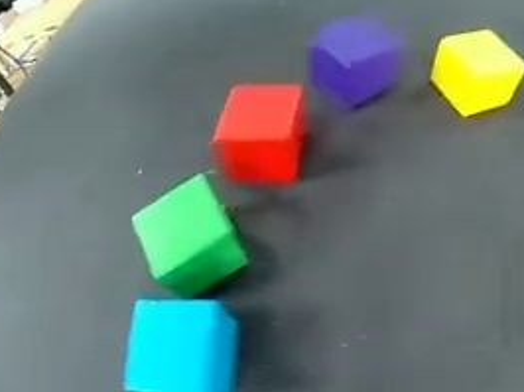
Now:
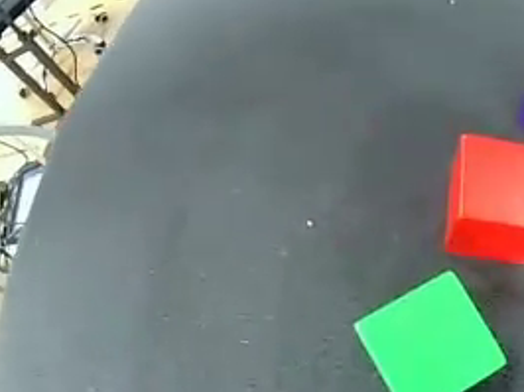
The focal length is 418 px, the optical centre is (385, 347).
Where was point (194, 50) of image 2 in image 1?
[95, 55]
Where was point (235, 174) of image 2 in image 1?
[102, 142]
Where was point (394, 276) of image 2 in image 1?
hidden
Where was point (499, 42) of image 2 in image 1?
[321, 24]
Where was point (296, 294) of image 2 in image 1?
[124, 219]
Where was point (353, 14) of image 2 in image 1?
[211, 18]
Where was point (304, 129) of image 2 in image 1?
[153, 106]
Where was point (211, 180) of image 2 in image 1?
[86, 148]
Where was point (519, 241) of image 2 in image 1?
[270, 156]
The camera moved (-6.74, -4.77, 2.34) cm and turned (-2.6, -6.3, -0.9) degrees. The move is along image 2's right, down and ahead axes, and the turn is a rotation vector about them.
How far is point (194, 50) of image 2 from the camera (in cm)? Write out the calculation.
In image 1: (95, 55)
Lens distortion: too large to triangulate
Depth by eye ≈ 15.6 cm
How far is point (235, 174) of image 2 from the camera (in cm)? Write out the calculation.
In image 1: (102, 142)
Lens distortion: too large to triangulate
Depth by eye ≈ 14.5 cm
